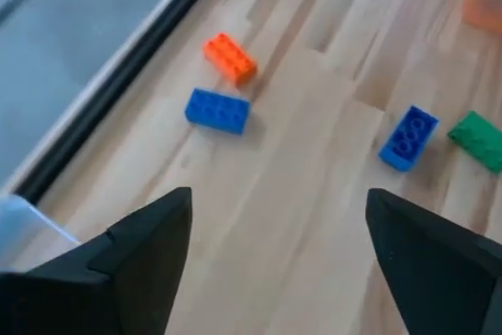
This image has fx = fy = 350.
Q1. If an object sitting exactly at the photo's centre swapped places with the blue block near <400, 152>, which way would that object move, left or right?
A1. right

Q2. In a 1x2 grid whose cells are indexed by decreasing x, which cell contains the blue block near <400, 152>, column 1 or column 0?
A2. column 0

